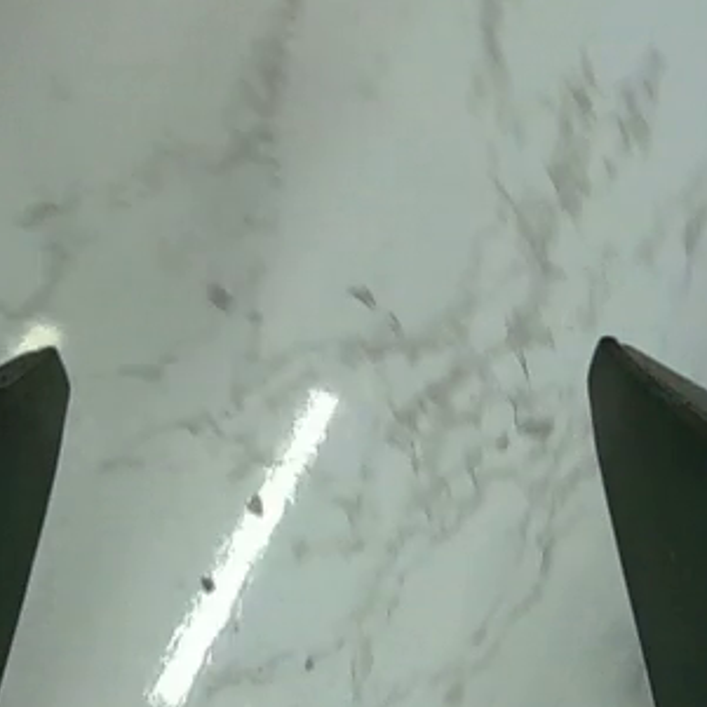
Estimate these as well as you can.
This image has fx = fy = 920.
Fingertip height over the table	17.7 centimetres
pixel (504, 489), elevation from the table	0.0 centimetres
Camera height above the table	29.8 centimetres
